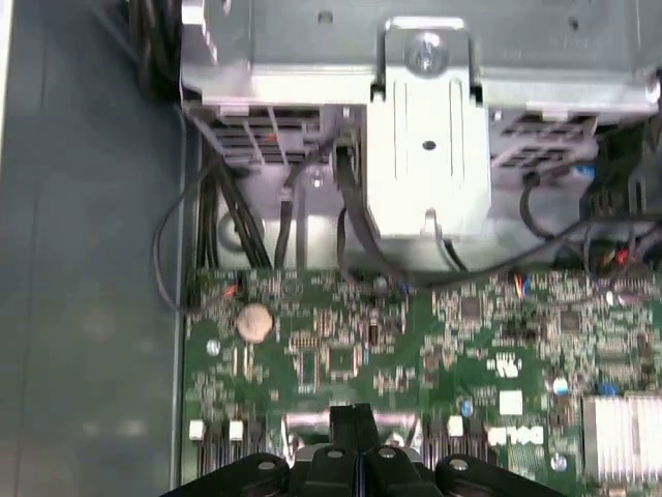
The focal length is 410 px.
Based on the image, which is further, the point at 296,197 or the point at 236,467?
the point at 296,197

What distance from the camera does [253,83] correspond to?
160mm

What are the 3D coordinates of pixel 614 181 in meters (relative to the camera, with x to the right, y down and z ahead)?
(0.124, -0.031, 0.176)

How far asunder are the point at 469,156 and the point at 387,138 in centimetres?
3.2

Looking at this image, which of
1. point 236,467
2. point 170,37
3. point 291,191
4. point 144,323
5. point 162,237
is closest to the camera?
point 236,467

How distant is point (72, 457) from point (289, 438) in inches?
4.67

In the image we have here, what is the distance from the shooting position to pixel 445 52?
0.529 ft

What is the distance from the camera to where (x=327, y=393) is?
0.23m

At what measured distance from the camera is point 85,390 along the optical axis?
0.14 m

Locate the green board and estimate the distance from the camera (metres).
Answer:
[309,311], 0.234 metres

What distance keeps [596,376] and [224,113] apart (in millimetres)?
243

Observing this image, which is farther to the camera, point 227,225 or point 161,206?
point 227,225

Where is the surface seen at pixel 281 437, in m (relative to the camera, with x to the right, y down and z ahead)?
(-0.026, 0.103, 0.227)

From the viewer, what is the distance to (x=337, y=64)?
6.32 inches

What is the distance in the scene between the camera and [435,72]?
16.1 centimetres

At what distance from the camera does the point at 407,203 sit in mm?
157

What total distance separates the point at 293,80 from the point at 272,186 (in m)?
0.10

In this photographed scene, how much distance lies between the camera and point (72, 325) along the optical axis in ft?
0.44
